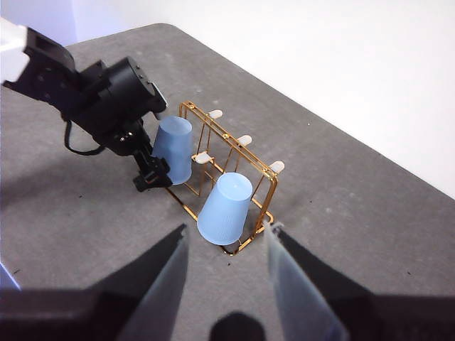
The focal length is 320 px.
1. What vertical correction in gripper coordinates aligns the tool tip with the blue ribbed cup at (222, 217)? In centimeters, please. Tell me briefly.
You'd move 17.2 centimeters down.
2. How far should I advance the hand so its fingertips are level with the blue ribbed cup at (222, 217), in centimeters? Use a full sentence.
The forward offset of the blue ribbed cup at (222, 217) from the gripper's fingertips along the gripper's axis is 32.4 centimeters.
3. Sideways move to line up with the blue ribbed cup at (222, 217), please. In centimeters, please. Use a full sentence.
With respect to the gripper tips, the lateral displacement of the blue ribbed cup at (222, 217) is 1.7 centimeters left.
